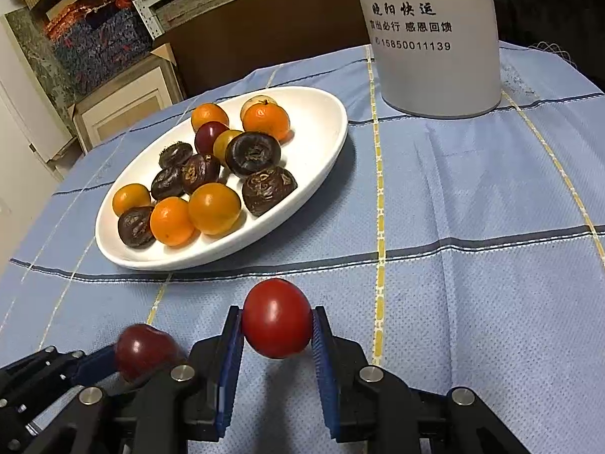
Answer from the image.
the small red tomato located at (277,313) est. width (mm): 27
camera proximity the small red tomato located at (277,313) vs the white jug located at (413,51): small red tomato
